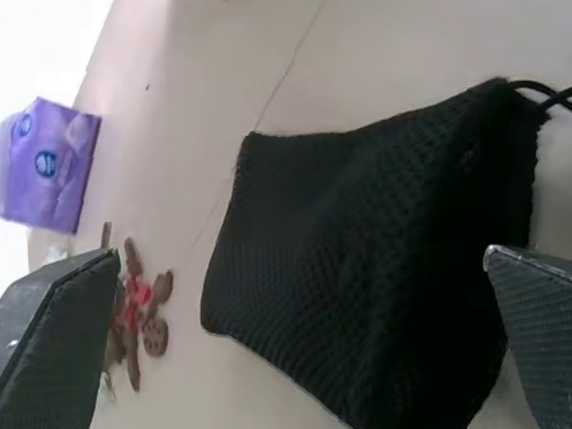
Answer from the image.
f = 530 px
(1) Find the depth of the black pouch near (372, 304).
Solution: Approximately 12.9 cm.
(2) Depth of the surface at (163, 348) from the viewer?
Solution: Approximately 28.4 cm.
(3) camera to the surface at (201, 354) distance pls
Solution: Approximately 25.3 cm.
(4) Which has the lower depth value, the surface at (413, 365) or the surface at (59, 231)?
Solution: The surface at (413, 365).
(5) What depth would a depth sensor at the camera report for the surface at (210, 229)?
Solution: Approximately 27.7 cm.
(6) What is the distance between the camera and the surface at (528, 147)?
Solution: Approximately 13.5 cm.
(7) What distance is the surface at (409, 156) from the camera at?
Solution: Approximately 13.4 cm.
(8) Calculate the distance from the black pouch near (372, 304) to the surface at (413, 365).
Solution: Approximately 1.7 cm.
